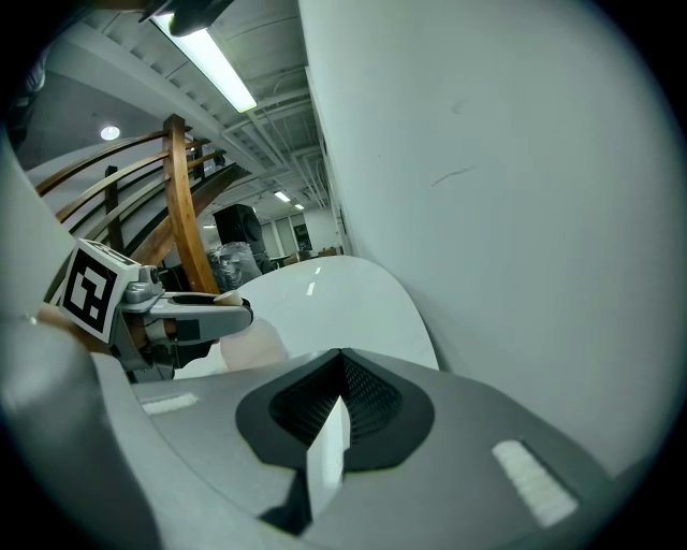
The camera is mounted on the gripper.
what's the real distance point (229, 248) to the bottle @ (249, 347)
Around 169 cm.
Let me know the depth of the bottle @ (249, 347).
Around 15 cm.
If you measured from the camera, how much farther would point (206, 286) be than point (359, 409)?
Around 94 cm.
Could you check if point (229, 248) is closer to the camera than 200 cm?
Yes.
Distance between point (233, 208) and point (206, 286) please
Around 146 cm.
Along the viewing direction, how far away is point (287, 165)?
Around 231 cm.
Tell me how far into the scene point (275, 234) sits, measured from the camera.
Around 375 cm.
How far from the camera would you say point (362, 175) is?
Around 40 cm.
